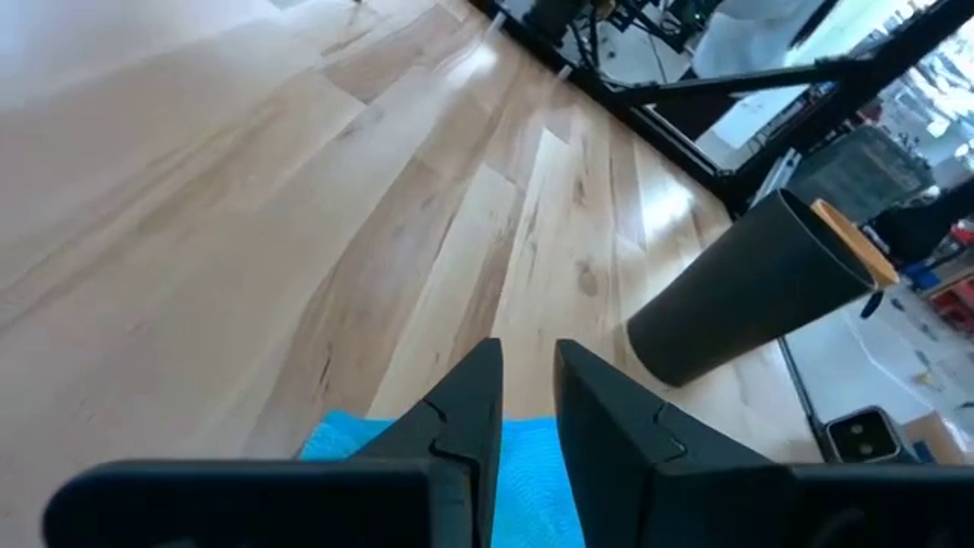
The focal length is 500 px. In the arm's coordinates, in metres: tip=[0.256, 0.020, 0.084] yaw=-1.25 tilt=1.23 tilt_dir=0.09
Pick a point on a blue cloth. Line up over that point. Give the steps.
Blue cloth: at (536, 516)
Where the gripper would land: (354, 521)
Offset right in the picture: about 0.074 m
Offset up in the picture: about 0.014 m
Picture right, in the arm's axes = (cos(yaw), sin(yaw)) = (cos(-1.25), sin(-1.25)) = (0.315, -0.949)
Picture up, in the arm's axes = (-sin(yaw), cos(yaw)) = (0.949, 0.315)
Move = offset right * picture right + offset up * picture up = 0.074 * (0.315, -0.949) + 0.014 * (0.949, 0.315) = (0.037, -0.066) m
Target = tip + move = (0.256, 0.020) + (0.037, -0.066) = (0.293, -0.046) m
Distance to move = sqrt(0.037^2 + (-0.066)^2) = 0.076 m
Lined up before moving (within 0.02 m)? 0.076 >= 0.02, so no
